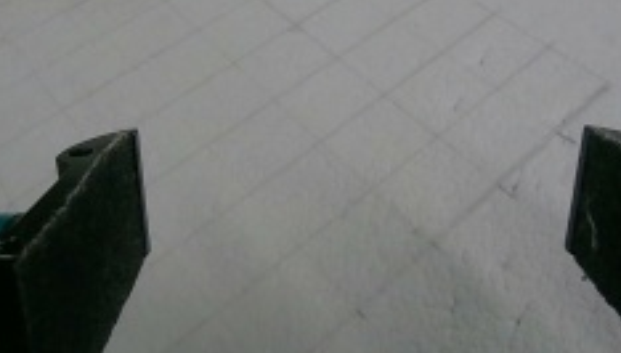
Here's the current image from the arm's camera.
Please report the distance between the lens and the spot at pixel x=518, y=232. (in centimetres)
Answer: 13.6 cm
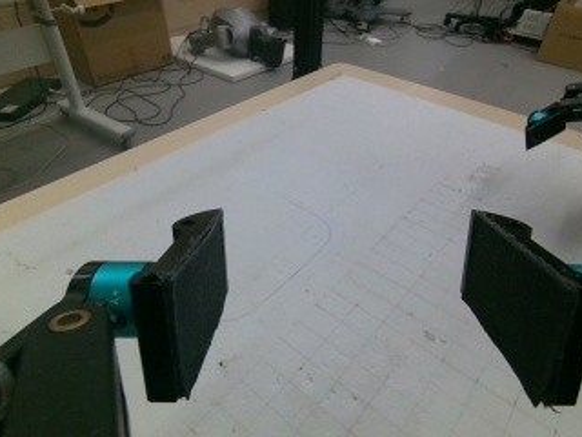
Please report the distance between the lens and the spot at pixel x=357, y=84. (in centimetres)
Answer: 63.6 cm
